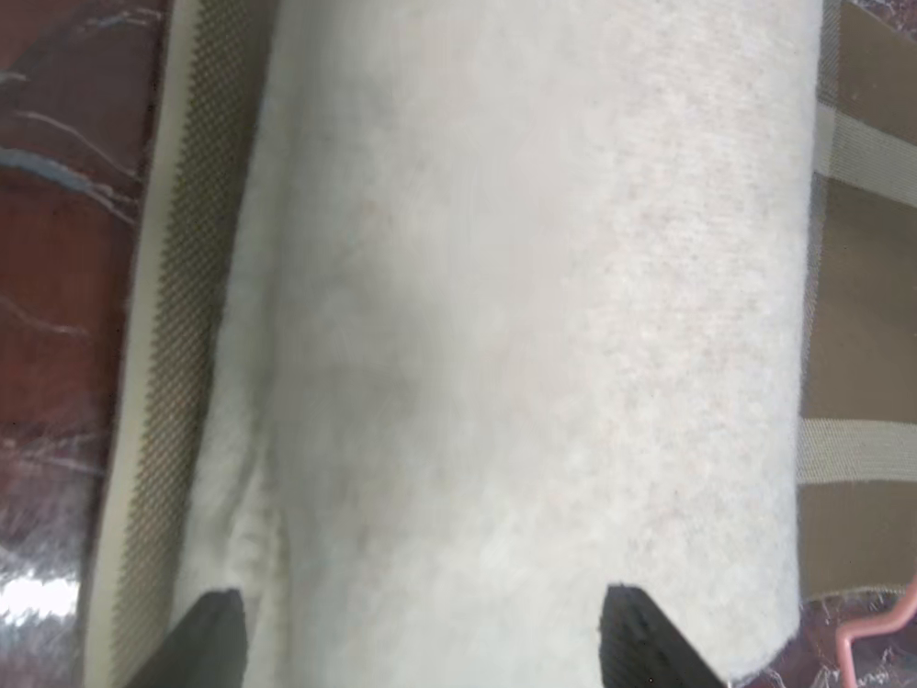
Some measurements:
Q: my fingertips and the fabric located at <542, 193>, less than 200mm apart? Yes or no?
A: Yes
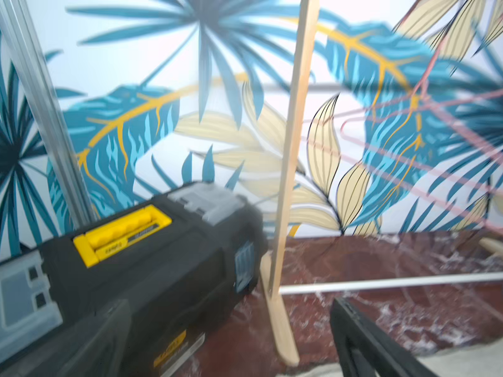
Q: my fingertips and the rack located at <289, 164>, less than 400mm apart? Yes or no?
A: Yes
